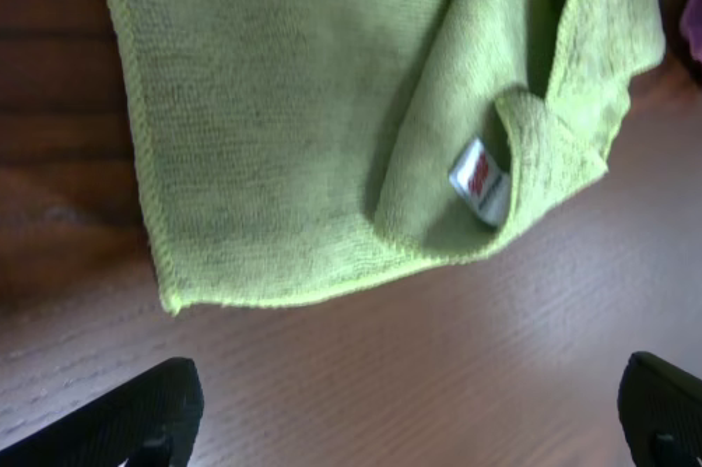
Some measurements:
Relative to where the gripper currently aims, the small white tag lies one inch to the right and zero inches up.
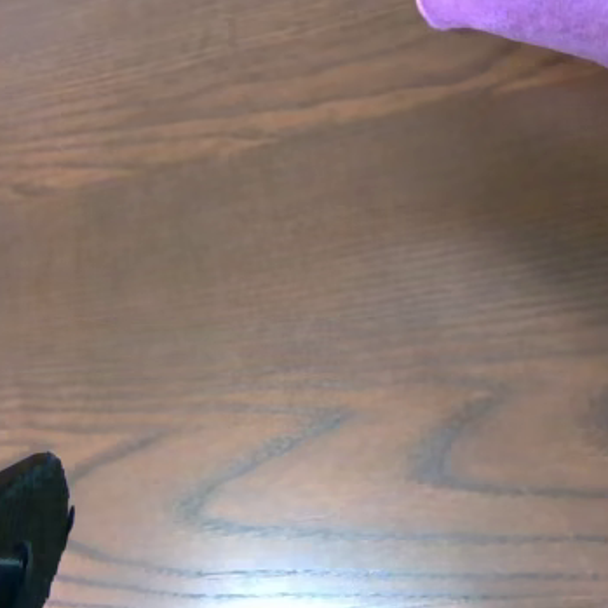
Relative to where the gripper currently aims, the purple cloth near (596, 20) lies five inches to the right and three inches up.
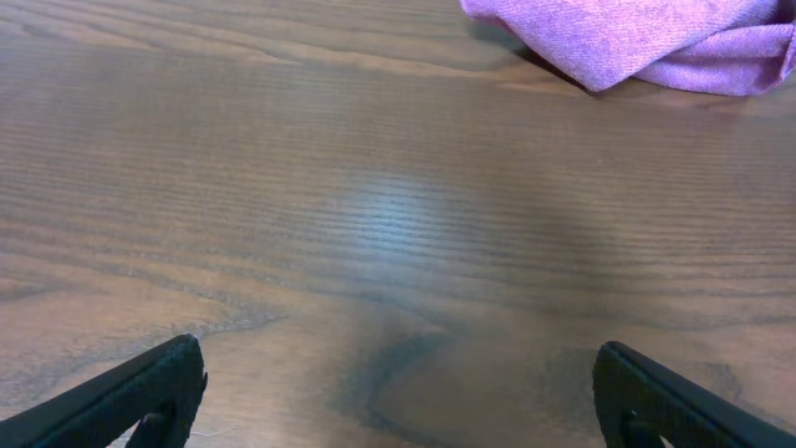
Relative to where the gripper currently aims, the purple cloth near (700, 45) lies eight inches to the right and three inches up.
